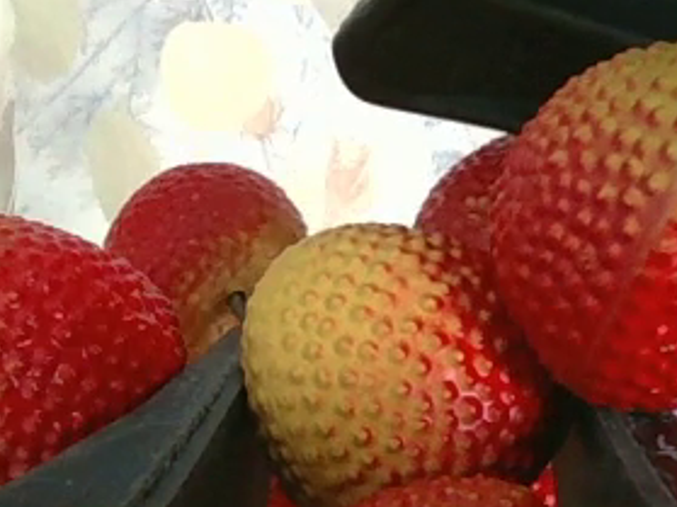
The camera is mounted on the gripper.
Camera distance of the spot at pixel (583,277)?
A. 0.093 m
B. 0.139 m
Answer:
A
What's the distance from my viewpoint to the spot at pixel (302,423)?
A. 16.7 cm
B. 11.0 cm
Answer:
B
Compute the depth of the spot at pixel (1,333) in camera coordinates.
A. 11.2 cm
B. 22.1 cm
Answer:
A
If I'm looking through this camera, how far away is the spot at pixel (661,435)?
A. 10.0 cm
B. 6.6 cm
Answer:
A
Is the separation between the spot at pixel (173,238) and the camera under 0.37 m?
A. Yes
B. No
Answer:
A
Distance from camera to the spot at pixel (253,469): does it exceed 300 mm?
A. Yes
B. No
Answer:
B
